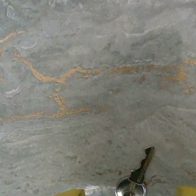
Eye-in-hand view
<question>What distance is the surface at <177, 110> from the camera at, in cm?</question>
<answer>9.3cm from the camera.</answer>
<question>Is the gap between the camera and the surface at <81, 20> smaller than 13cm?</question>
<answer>Yes</answer>
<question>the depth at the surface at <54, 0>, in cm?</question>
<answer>The depth is 9.5cm.</answer>
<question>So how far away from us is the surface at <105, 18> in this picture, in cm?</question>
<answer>Its depth is about 9.2cm.</answer>
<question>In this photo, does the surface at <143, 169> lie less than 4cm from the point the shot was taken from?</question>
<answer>No</answer>
